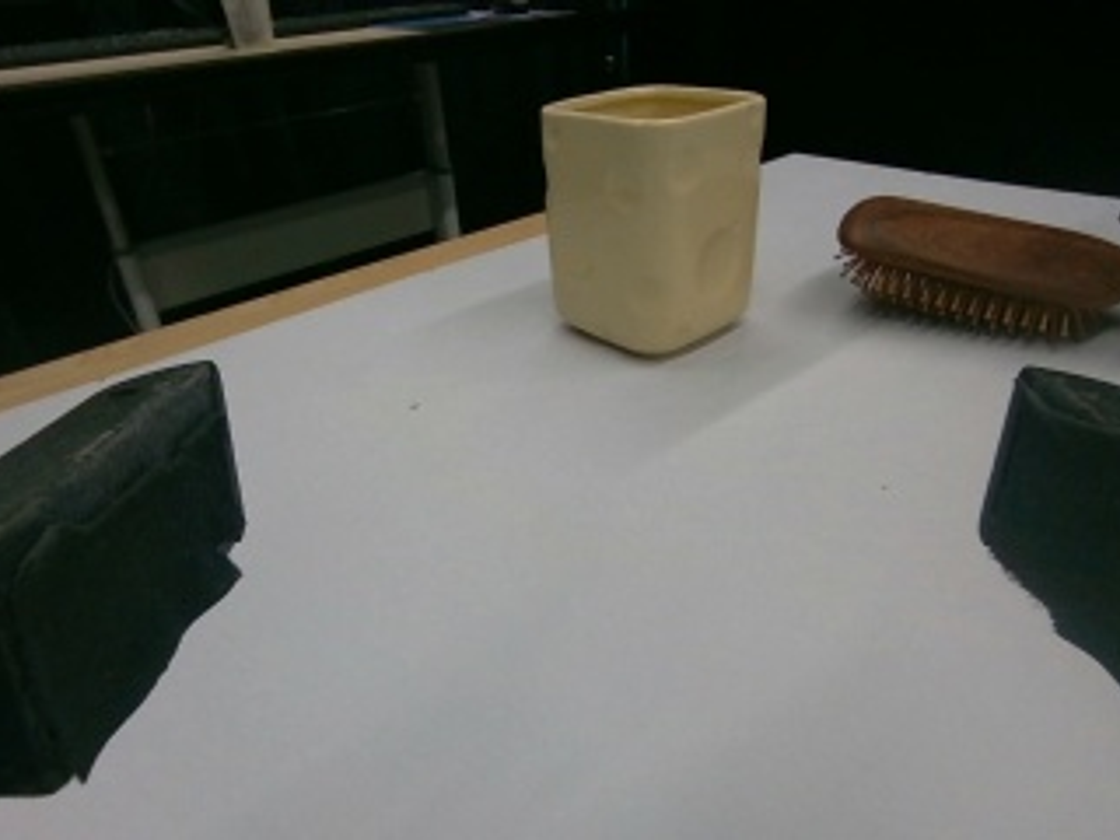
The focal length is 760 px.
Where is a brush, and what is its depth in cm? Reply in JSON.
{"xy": [992, 271], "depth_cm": 35.2}
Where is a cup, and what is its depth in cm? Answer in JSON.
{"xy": [652, 148], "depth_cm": 30.9}
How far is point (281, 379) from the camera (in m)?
0.376
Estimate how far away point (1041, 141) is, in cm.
80.2
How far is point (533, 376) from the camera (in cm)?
36.3
